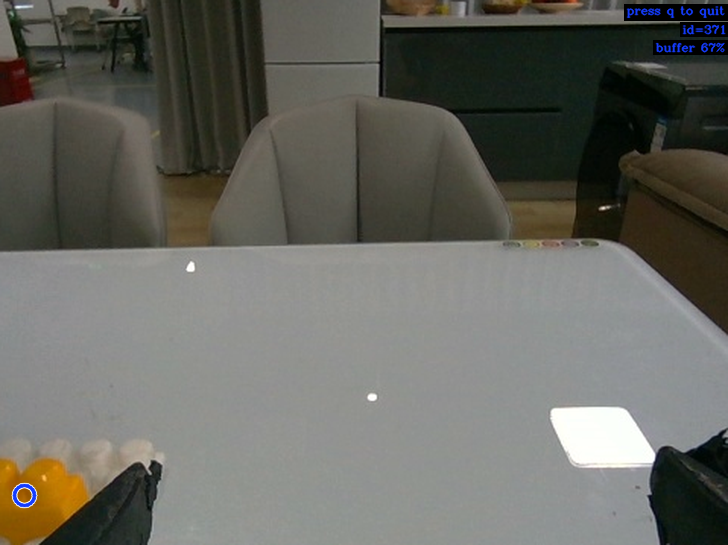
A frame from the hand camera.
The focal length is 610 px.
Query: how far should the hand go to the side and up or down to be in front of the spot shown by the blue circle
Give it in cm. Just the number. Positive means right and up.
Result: (-19.8, -20.8)
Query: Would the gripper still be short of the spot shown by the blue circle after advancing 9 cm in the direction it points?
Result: yes
